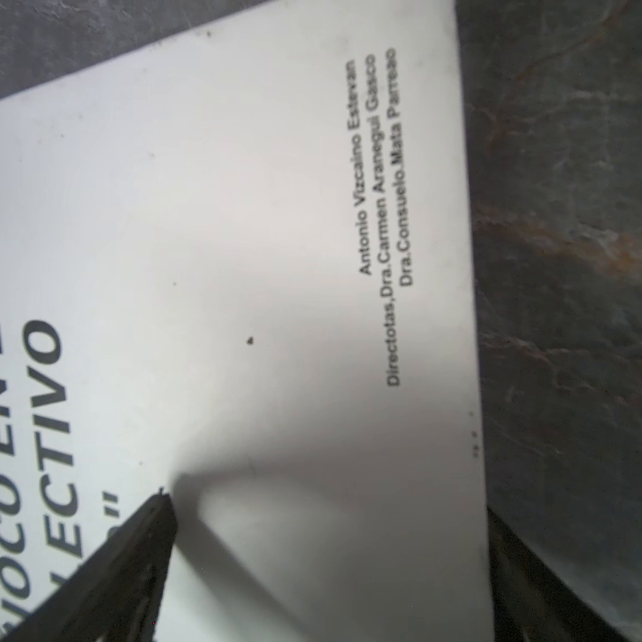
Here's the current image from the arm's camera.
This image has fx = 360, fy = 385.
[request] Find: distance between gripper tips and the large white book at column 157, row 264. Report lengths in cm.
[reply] 7.1
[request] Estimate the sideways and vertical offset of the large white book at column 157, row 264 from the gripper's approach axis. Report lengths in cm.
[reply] left 3.6 and up 5.7
